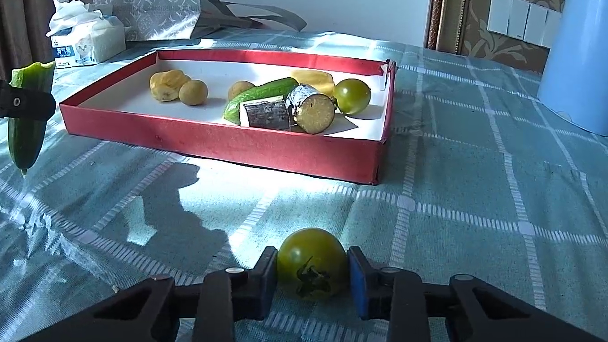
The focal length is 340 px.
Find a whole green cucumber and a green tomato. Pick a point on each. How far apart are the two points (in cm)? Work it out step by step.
Whole green cucumber: at (281, 87), depth ≈ 28.7 cm
Green tomato: at (353, 95), depth ≈ 29.5 cm
Gap in the image plane ≈ 6.4 cm
Depth gap = 29.5 − 28.7 = 0.8 cm
Distance = √(gap in the image plane² + depth gap²) = √(6.4² + 0.8²) = 6.4 cm
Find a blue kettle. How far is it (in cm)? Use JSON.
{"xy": [585, 71], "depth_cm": 32.6}
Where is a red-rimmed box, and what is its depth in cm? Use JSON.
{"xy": [333, 154], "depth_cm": 21.8}
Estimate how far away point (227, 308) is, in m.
0.073
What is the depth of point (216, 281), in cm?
8.7
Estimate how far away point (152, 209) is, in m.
0.200
